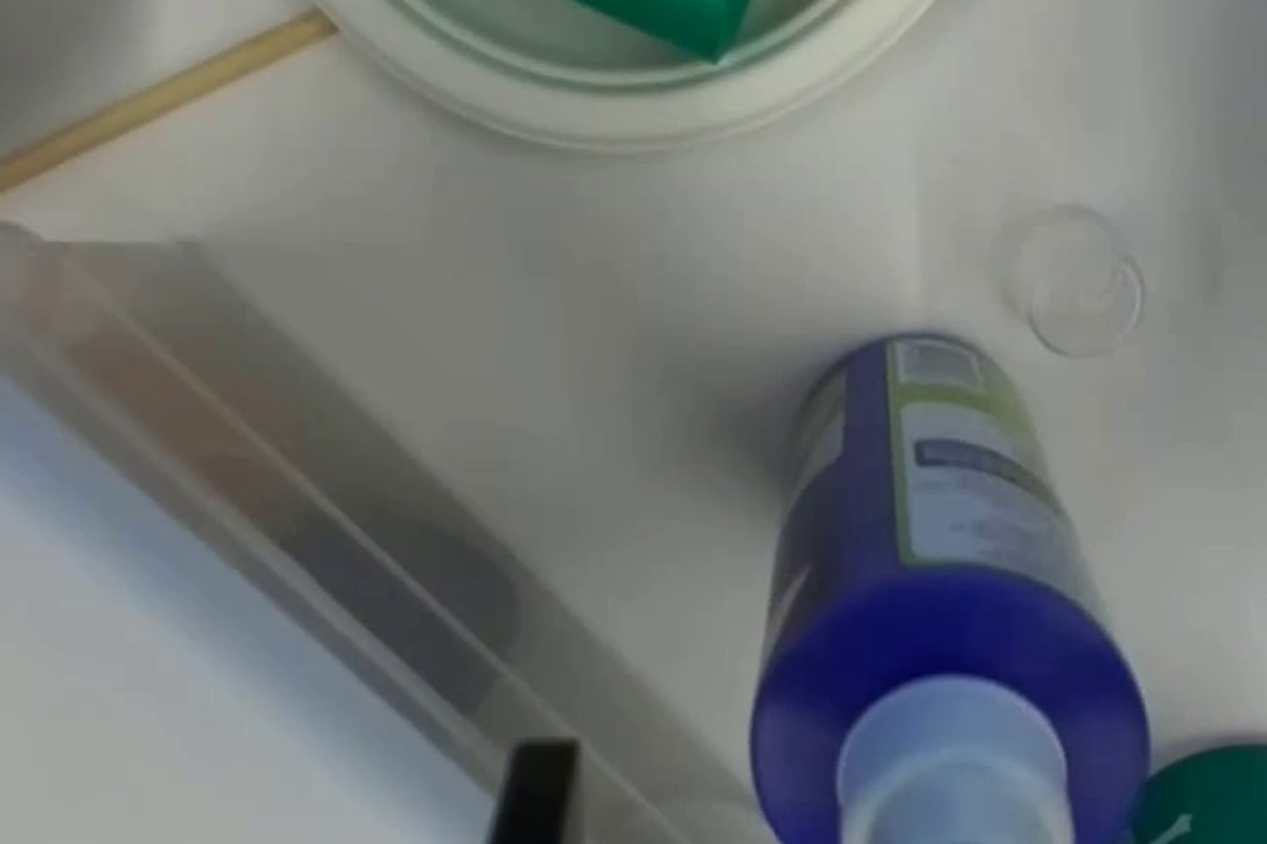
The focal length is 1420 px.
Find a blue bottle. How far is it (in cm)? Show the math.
Position in the image: (953, 707)
Opposite edges: (758, 789), (1113, 646)
Size in pixels = √((1113 - 758)² + (789 - 646)²) = 383 px
Physical size ≈ 4.8 cm
Distance = focal length · physical size / size in pixels = 1420 · 4.8 / 383 = 17.8 cm
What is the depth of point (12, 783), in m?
0.209
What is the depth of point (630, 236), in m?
0.299
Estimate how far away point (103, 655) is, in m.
0.196
